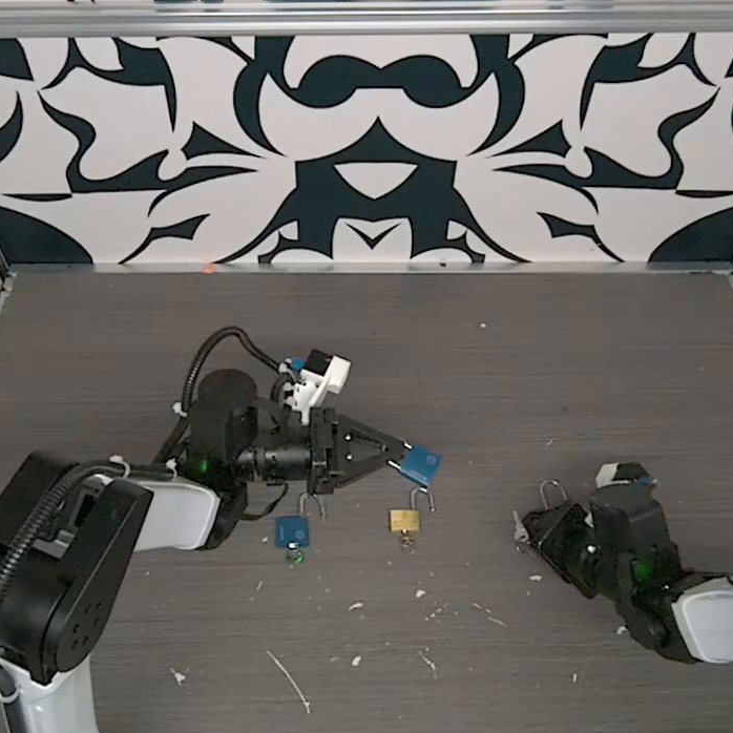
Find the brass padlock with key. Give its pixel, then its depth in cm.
(404, 525), 96.5 cm
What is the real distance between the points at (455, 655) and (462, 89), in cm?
70.9
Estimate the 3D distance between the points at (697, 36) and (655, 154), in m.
0.183
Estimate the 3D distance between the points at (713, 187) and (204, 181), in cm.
75.1
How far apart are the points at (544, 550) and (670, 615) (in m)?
0.177
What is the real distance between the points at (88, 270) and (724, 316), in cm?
100.2
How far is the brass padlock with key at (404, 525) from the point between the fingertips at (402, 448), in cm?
16.4
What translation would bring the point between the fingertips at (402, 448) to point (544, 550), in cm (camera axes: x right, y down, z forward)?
15.0, 10.8, 0.0
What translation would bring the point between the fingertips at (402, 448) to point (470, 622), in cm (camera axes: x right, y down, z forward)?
8.1, 20.2, 5.5
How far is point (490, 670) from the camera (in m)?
0.862
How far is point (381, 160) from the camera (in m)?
1.151
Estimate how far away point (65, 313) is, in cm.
124.1
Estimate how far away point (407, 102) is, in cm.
106.8
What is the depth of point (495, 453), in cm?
104.3
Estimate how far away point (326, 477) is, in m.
0.819
